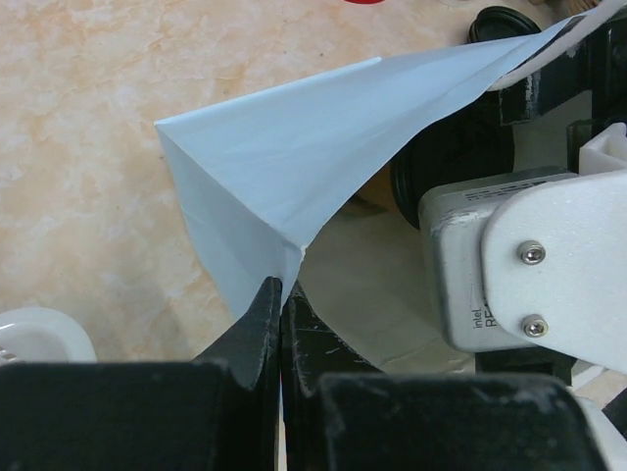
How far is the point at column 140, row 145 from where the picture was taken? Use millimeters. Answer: 397 mm
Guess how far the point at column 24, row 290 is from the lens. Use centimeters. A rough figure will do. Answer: 33 cm
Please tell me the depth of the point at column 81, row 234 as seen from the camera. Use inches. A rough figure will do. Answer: 14 in
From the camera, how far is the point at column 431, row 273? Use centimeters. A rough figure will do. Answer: 11 cm
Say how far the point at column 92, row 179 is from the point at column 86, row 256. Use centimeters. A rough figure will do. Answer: 8 cm
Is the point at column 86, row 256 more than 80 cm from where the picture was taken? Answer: No
